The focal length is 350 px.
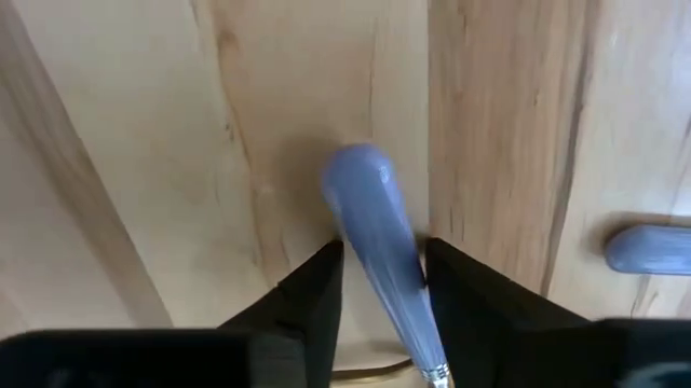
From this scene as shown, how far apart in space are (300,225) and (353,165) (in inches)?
0.94

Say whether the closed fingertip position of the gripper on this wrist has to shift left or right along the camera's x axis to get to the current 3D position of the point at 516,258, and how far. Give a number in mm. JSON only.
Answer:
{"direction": "right", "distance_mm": 41}

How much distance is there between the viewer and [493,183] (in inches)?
3.76

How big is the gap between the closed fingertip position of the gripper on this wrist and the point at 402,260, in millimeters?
17

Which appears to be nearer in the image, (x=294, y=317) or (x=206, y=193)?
(x=294, y=317)

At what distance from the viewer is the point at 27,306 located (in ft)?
0.33

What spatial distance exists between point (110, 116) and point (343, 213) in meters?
0.06

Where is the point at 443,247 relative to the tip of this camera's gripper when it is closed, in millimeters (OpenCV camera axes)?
(14, -4, -14)

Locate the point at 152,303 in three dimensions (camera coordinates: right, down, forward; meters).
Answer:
(-0.059, 0.032, 0.103)

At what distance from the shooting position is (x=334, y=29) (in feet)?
0.23

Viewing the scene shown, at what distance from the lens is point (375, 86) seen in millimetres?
78

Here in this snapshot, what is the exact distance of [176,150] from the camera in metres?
0.08

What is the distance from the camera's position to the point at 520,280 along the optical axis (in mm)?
115

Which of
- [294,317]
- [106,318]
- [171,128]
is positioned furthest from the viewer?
[106,318]

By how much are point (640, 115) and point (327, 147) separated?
8.1 centimetres

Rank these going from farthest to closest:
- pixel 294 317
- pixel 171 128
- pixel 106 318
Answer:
pixel 106 318
pixel 171 128
pixel 294 317

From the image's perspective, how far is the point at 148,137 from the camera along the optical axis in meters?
0.08

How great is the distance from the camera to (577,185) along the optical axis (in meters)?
0.10

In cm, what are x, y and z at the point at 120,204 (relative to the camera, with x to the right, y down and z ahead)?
(-5.8, 0.2, 8.8)

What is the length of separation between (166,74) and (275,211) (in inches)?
1.55

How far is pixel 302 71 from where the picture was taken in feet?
0.24

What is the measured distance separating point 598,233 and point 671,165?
1.04 inches

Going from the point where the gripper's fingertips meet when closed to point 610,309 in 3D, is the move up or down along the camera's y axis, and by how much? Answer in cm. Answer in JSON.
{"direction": "down", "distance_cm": 2.3}

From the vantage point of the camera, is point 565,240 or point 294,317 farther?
point 565,240

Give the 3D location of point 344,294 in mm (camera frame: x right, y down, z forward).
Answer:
(-2, 30, 105)

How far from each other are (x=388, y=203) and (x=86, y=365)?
0.206 ft
